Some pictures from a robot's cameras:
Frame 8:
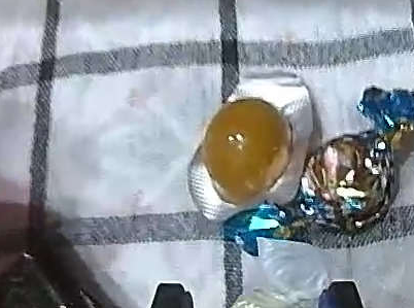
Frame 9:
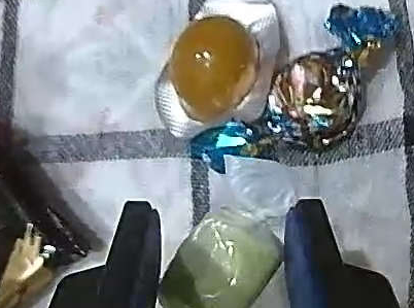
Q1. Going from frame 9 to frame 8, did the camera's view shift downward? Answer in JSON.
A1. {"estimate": "no"}

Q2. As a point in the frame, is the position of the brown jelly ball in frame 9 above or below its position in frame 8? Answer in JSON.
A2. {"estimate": "above"}

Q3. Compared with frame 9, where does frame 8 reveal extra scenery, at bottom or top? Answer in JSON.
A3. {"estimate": "top"}

